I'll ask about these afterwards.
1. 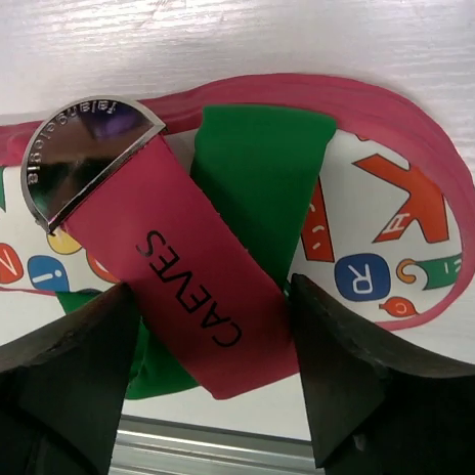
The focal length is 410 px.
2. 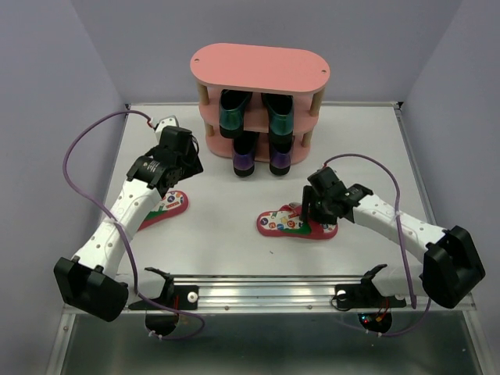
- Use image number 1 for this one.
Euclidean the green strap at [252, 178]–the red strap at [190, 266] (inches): 1.3
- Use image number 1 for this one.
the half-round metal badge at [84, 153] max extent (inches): 1.8
